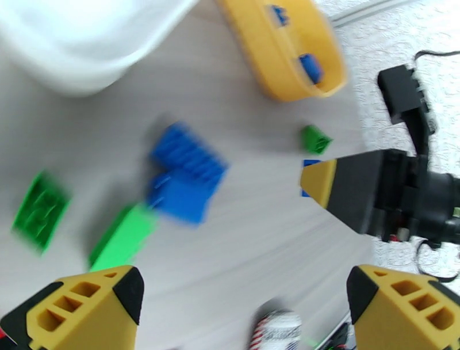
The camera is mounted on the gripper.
If some code reports x(the green brick at pixel (315, 141)) > x(the blue brick at pixel (179, 149)) for this photo, which way across the image, right or left, does its x-axis run?
a: left
b: right

b

To bring the green lego at pixel (120, 243) to the middle of the view, should the image content be dragged left or right?
a: right
b: left

a

If the blue brick at pixel (179, 149) started tipping sideways toward the green brick at pixel (315, 141), which side of the blue brick at pixel (179, 149), right or left as the camera sees it, would need a brace?
a: right
b: left

a

Of the two sideways gaps around the green lego at pixel (120, 243), is the gap to the left border the smaller one?
a: yes
b: no

a

To bring the camera into contact with one of the green brick at pixel (315, 141) or the green lego at pixel (120, 243), which needs more travel?
a: the green brick
b: the green lego

a

